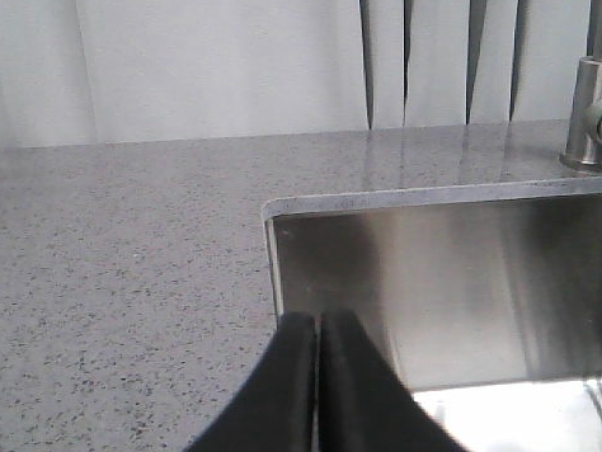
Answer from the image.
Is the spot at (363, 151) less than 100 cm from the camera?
Yes.
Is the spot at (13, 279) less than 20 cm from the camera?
No.
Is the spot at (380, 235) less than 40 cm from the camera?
No.
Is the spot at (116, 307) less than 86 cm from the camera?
Yes.
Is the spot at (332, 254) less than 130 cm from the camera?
Yes.
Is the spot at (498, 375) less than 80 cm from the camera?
Yes.
